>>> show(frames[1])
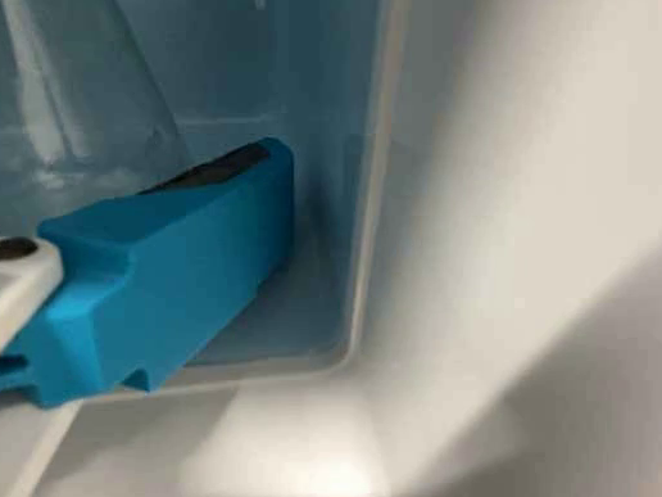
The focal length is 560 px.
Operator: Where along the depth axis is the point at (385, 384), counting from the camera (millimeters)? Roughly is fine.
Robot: 123 millimeters
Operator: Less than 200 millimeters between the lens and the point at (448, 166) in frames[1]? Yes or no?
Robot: Yes
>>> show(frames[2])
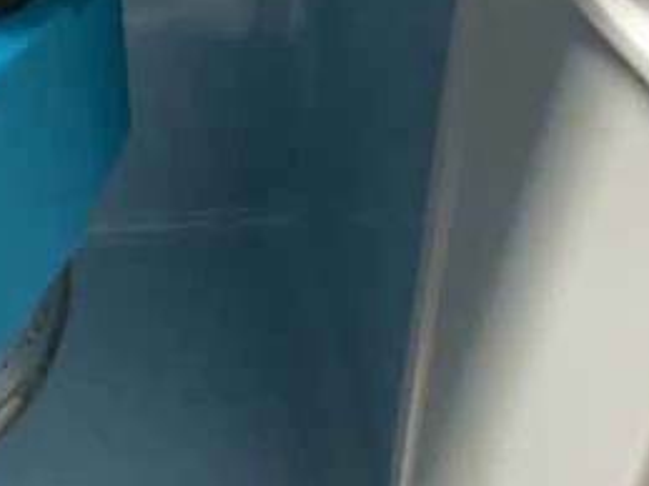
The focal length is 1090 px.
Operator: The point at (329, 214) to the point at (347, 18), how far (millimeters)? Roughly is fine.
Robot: 58 millimeters
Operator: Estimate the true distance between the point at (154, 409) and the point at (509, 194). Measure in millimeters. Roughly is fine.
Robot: 145 millimeters
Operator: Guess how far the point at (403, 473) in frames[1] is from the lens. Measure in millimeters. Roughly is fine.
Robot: 114 millimeters
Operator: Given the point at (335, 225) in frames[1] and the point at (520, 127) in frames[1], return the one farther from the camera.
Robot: The point at (335, 225) in frames[1]
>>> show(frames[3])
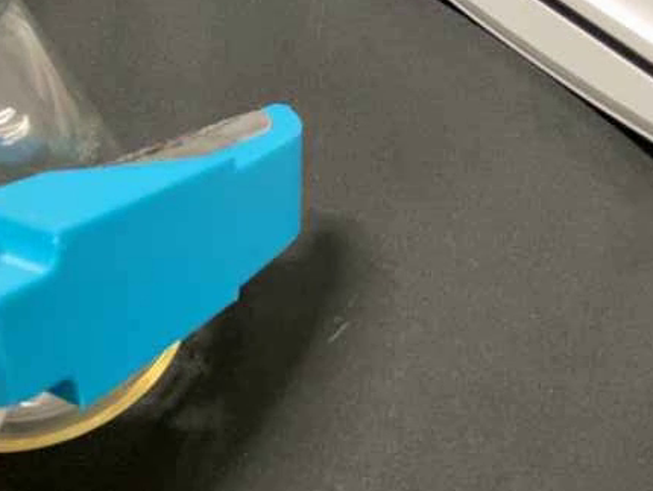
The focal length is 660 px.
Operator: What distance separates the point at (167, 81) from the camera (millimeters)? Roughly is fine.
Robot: 247 millimeters
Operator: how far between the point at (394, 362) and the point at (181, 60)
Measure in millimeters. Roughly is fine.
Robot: 146 millimeters
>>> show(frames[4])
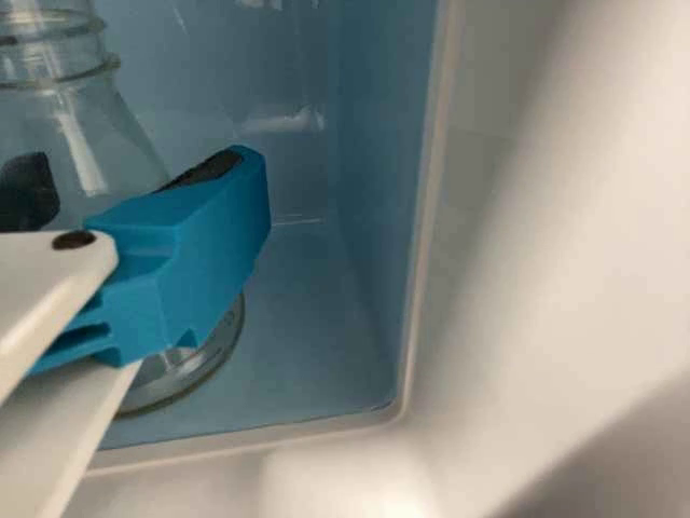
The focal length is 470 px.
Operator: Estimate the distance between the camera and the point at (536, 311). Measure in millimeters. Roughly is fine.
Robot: 77 millimeters
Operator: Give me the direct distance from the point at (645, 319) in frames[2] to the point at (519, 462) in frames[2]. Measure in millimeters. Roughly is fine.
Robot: 51 millimeters
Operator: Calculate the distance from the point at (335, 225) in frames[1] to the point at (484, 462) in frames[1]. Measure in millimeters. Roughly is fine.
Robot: 79 millimeters
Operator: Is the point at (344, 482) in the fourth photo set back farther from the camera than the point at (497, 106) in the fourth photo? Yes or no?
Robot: Yes
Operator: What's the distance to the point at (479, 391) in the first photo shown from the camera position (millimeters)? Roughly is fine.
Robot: 79 millimeters
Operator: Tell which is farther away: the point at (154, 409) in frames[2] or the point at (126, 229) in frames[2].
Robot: The point at (126, 229) in frames[2]
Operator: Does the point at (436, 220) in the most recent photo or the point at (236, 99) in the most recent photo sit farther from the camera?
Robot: The point at (236, 99) in the most recent photo
